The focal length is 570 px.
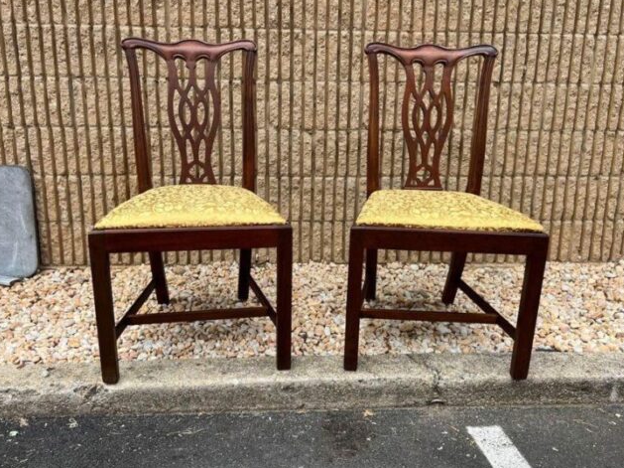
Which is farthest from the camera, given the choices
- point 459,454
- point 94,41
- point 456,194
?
point 94,41

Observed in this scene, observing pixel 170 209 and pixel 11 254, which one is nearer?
pixel 170 209

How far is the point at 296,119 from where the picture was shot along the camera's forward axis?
2.69m

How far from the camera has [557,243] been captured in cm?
296

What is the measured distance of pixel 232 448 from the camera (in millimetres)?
1691

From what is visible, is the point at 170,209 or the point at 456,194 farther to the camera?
the point at 456,194

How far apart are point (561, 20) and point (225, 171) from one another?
1.73 m

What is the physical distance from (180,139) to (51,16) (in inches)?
35.9

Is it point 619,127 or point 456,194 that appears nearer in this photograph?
point 456,194

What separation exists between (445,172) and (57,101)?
6.12ft

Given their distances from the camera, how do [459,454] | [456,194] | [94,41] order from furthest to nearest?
[94,41], [456,194], [459,454]

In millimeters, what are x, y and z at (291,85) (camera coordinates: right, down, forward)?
(-98, -693, 2648)

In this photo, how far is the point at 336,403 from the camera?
1.91 meters

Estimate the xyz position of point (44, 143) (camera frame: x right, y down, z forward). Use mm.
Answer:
(-1250, -421, 2622)

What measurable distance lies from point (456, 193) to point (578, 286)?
1.04 m

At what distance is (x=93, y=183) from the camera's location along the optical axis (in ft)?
8.86

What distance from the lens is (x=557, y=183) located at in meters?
2.86

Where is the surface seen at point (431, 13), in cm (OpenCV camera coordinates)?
(55, -101, 260)

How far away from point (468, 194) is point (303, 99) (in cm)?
96

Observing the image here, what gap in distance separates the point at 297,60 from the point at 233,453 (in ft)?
5.70

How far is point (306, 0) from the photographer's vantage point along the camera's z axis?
254 centimetres

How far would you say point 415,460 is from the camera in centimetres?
165

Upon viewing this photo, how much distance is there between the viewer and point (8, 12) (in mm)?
2454
